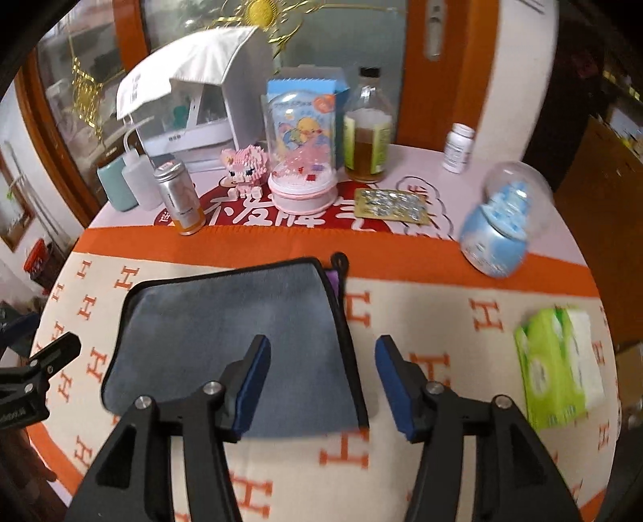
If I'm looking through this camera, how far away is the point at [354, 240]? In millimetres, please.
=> Maybe 323 millimetres.
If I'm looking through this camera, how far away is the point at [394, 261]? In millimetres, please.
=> Maybe 302 millimetres.
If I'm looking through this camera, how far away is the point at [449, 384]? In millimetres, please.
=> Maybe 213 millimetres.
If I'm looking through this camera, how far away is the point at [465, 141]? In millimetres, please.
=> Maybe 360 millimetres.
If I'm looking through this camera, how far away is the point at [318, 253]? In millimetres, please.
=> Maybe 312 millimetres.
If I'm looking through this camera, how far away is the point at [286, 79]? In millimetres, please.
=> Maybe 296 millimetres.
